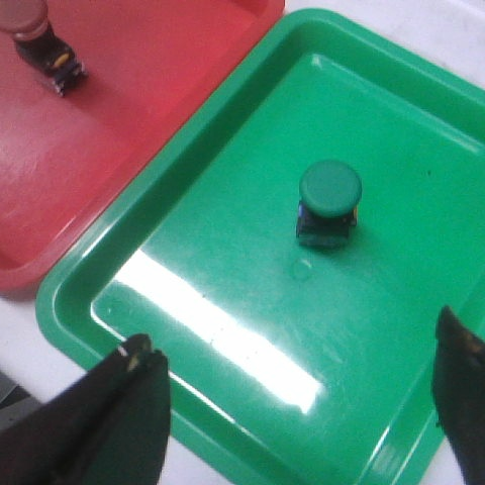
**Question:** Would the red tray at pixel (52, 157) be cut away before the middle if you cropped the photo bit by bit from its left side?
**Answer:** Yes.

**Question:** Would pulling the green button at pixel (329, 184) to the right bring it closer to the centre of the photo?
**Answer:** No.

